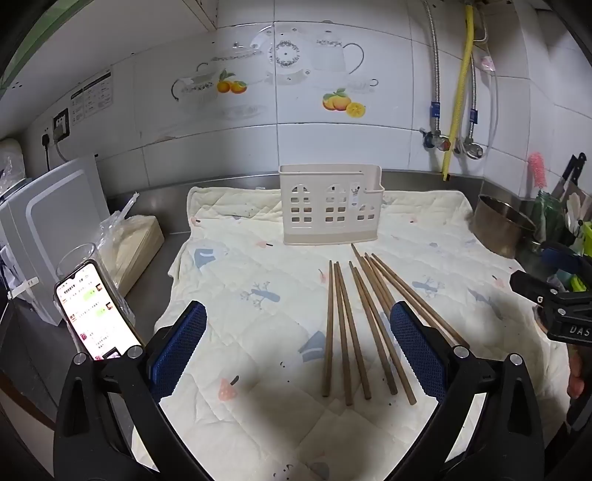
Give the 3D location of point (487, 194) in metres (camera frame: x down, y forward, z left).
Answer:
(-0.141, 0.521, -0.595)

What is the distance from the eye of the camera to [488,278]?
12.40 inches

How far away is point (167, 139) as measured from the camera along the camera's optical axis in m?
0.421

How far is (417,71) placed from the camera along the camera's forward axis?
388 mm

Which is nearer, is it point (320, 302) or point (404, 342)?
point (404, 342)

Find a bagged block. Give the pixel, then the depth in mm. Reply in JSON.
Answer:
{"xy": [130, 248], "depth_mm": 352}

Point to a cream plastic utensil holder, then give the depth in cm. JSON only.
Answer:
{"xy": [329, 205], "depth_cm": 39.8}

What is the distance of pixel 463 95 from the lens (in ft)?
1.298

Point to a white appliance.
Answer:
(48, 222)

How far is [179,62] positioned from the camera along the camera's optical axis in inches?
13.05

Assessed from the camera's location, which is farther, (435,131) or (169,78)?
(435,131)

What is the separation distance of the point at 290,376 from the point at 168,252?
0.374m

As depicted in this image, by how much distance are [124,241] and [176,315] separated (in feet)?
0.732

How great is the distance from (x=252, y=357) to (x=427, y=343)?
0.709ft

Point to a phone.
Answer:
(94,311)

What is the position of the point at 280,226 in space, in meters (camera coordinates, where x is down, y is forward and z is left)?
(-0.026, 0.487, 0.038)

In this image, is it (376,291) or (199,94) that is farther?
(199,94)

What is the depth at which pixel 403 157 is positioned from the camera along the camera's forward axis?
1.663 feet

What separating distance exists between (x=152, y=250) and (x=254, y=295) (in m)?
0.271

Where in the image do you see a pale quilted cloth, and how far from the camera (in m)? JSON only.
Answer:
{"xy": [259, 370], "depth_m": 0.221}

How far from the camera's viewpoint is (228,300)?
0.313m

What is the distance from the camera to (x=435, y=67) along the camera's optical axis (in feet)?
1.136
